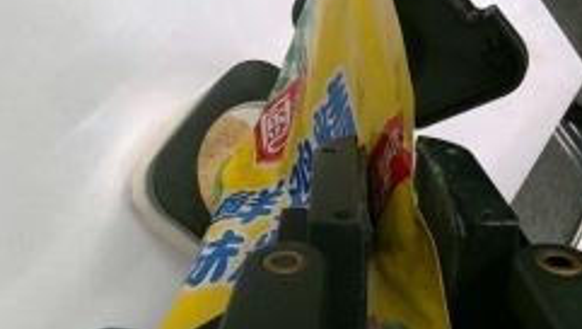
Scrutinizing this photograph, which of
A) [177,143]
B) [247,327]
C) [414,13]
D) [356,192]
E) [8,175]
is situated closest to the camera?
[247,327]

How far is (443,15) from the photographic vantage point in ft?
0.559

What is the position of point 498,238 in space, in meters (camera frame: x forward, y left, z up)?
(0.076, -0.031, -0.011)

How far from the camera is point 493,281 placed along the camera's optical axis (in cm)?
7.8

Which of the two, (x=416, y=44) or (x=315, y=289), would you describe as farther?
(x=416, y=44)

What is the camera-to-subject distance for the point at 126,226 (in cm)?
26.5

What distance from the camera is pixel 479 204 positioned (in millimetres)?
81

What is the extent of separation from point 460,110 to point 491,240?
128mm

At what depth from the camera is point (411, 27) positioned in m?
0.180

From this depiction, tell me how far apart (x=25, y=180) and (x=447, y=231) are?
221 mm

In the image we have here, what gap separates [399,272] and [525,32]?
0.361 metres

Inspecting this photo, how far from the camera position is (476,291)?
0.258 ft

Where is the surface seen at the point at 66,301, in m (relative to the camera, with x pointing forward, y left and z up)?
(0.251, 0.104, -0.064)

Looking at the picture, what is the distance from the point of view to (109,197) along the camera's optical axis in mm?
263

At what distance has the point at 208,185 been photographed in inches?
7.87

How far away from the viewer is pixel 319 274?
71 millimetres

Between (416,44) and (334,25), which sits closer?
(334,25)

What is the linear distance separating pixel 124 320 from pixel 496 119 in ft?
0.914

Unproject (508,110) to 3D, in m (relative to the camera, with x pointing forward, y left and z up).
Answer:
(0.378, -0.162, 0.041)

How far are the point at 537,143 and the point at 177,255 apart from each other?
27.9 centimetres

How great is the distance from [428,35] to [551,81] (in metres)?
0.272

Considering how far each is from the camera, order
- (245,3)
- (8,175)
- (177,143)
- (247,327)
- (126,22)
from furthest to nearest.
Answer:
(245,3) → (126,22) → (8,175) → (177,143) → (247,327)

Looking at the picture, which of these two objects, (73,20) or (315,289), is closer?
(315,289)
